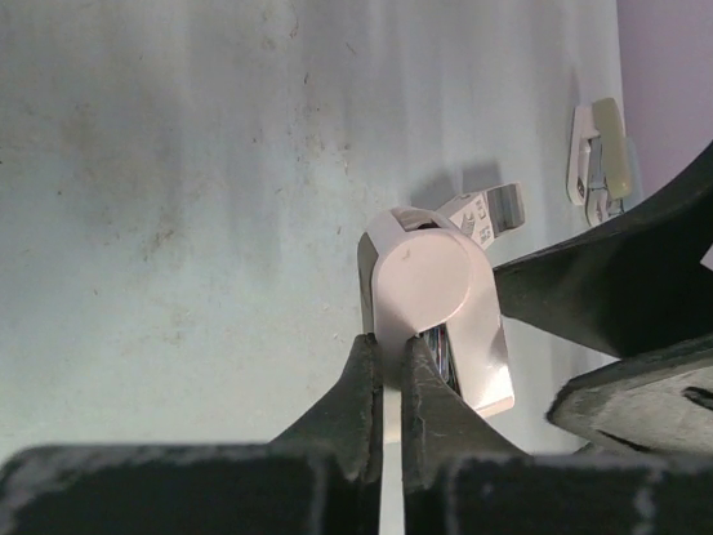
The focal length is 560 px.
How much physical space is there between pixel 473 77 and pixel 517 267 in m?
0.197

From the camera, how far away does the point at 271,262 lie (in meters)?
0.207

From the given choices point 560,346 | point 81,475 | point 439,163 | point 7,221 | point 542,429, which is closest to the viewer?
point 81,475

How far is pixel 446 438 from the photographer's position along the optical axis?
3.15 inches

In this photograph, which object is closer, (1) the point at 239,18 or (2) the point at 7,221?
(2) the point at 7,221

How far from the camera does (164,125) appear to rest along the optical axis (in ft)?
0.580

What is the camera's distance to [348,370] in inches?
4.58

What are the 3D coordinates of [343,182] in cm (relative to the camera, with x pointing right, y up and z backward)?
(-0.5, 3.7, -24.2)

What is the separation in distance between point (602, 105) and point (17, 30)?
48.4 centimetres

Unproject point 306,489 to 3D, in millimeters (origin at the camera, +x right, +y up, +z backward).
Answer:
(-3, -14, -35)

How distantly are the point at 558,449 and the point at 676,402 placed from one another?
31.8 centimetres

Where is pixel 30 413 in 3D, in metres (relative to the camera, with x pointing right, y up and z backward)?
(-0.080, -0.036, -0.141)

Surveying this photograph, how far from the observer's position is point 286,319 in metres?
0.210

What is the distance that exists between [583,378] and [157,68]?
0.504 ft

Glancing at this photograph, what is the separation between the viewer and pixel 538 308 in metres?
0.203

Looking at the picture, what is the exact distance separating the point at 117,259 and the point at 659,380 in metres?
0.149

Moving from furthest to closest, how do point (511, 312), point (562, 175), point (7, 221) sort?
point (562, 175) → point (511, 312) → point (7, 221)

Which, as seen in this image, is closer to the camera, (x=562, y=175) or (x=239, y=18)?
(x=239, y=18)

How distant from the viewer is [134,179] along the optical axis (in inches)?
6.61

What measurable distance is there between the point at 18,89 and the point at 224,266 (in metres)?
0.074

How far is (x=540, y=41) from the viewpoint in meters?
0.457

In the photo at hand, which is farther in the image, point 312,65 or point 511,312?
point 312,65

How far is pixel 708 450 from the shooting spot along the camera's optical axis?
14.2cm
